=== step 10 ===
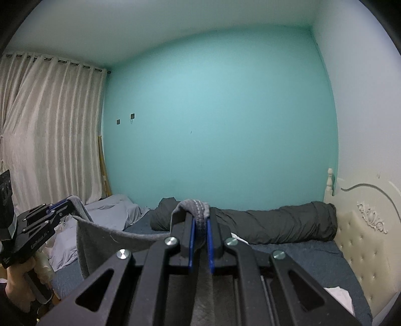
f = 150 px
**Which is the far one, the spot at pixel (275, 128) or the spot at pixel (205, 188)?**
The spot at pixel (205, 188)

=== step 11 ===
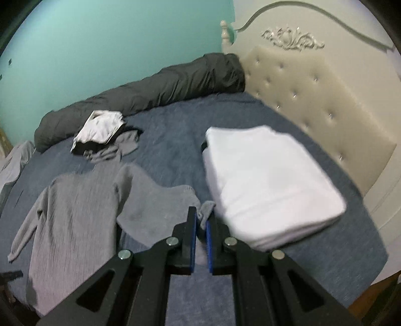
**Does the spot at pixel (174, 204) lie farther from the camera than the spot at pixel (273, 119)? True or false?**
False

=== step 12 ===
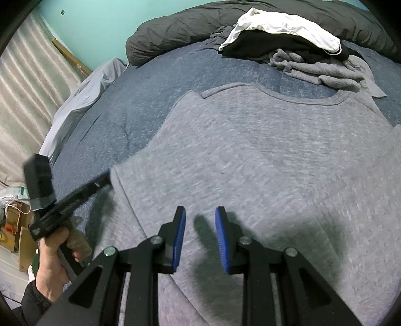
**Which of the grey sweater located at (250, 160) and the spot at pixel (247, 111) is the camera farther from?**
The spot at pixel (247, 111)

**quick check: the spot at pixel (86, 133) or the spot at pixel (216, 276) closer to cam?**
The spot at pixel (216, 276)

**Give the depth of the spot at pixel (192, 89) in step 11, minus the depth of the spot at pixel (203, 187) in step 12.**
2.2 ft

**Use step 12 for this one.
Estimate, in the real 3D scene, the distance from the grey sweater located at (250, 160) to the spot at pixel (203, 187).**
0.2 ft

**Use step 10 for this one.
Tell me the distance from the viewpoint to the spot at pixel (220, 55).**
4.1 ft

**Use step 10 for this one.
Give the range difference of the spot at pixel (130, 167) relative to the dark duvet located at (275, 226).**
2.2 ft

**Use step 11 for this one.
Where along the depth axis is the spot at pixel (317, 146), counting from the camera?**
1.4 ft

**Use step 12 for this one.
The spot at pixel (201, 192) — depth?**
0.5 ft

